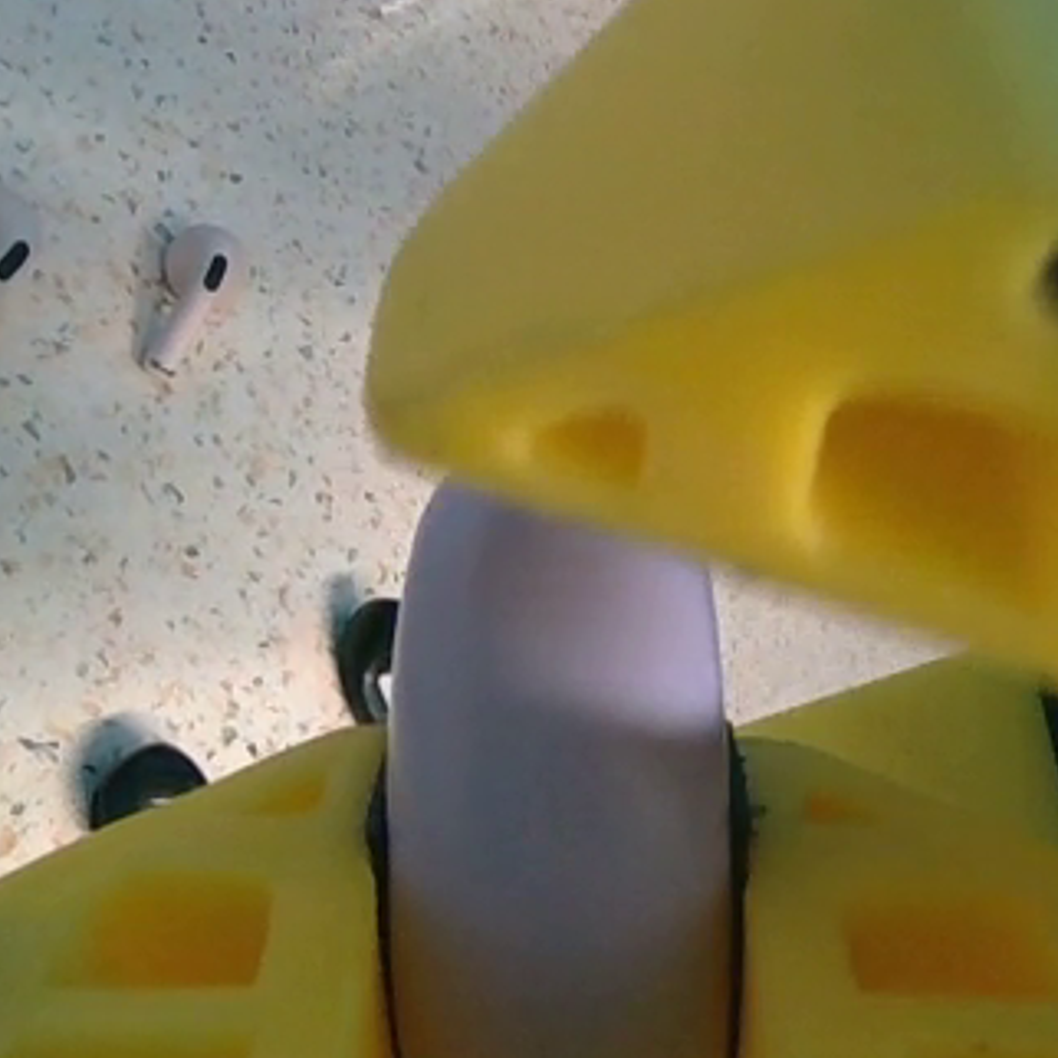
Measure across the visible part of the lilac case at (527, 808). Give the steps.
Physical size ≈ 1.9 cm
Edge pixels: (386, 808), (731, 808)
Apparent size = 731 − 386 = 345 px
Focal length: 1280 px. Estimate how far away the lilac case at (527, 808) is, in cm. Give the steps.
Distance = focal length × physical size / apparent size = 1280 × 1.9 / 345 = 7.0 cm
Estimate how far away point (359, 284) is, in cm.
29.2
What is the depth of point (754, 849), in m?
0.072
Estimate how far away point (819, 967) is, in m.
0.062
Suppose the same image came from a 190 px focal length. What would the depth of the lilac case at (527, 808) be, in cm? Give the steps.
Distance = focal length × physical size / apparent size = 190 × 1.9 / 345 = 1.0 cm
